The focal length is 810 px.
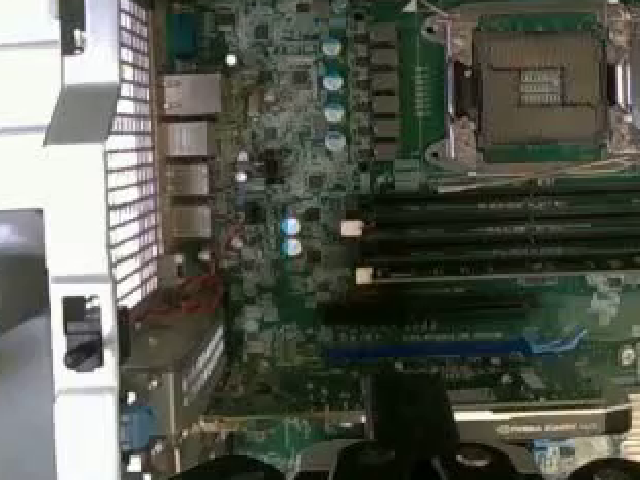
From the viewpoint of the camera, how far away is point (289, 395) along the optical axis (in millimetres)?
319

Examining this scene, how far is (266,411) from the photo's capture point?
0.30m

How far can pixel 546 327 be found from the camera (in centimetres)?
36.5

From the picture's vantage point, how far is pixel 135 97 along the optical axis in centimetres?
25.9

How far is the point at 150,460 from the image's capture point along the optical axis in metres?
0.26

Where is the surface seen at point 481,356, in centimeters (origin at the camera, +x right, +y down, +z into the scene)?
(6.9, 4.9, 34.9)

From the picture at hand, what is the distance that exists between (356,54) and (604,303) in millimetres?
158

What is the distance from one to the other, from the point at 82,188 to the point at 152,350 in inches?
2.98

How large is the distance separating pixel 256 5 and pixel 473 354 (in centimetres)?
18.1

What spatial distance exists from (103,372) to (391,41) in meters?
0.20

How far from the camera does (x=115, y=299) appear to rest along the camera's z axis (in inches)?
8.52

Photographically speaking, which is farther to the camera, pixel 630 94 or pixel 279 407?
pixel 630 94

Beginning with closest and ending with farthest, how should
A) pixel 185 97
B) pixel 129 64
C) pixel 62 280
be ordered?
pixel 62 280
pixel 129 64
pixel 185 97

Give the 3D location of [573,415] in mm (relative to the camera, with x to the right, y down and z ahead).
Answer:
(92, 63, 297)

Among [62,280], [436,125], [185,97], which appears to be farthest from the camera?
[436,125]

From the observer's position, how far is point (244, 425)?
0.30m

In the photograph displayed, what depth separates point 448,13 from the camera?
0.35m

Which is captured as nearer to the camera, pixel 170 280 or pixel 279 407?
pixel 279 407

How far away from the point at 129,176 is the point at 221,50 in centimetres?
12.4

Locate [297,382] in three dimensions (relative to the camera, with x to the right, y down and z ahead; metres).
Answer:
(-0.009, 0.058, 0.337)

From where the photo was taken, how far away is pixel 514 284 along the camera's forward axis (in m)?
0.36

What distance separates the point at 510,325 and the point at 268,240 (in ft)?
0.38
